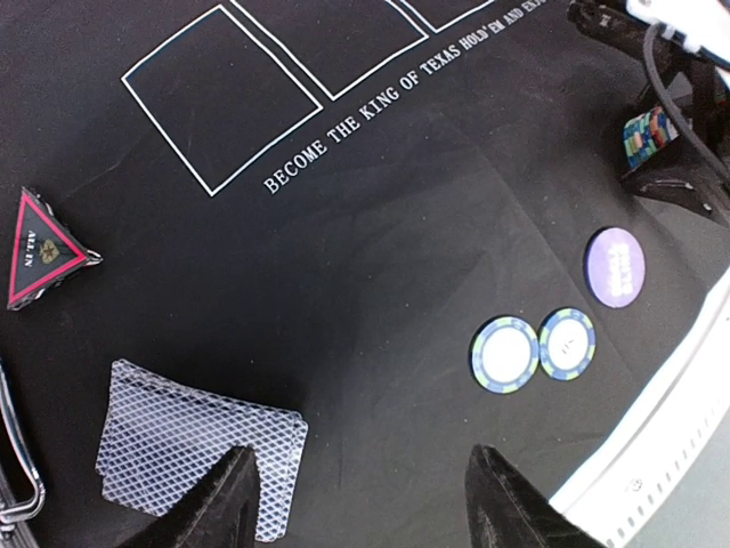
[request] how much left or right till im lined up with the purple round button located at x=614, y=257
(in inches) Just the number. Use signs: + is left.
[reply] -5.8
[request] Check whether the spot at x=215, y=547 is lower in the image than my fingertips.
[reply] yes
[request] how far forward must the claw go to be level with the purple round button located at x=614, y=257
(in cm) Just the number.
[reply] 11.9
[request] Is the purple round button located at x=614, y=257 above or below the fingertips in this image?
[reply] above
